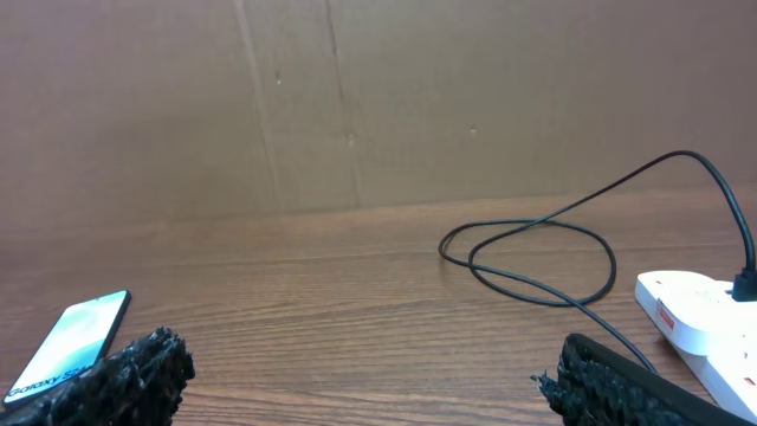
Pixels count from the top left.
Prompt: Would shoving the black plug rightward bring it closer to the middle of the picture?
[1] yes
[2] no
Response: [2]

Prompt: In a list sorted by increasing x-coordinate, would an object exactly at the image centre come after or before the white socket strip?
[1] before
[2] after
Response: [1]

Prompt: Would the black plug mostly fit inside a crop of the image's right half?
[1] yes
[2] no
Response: [1]

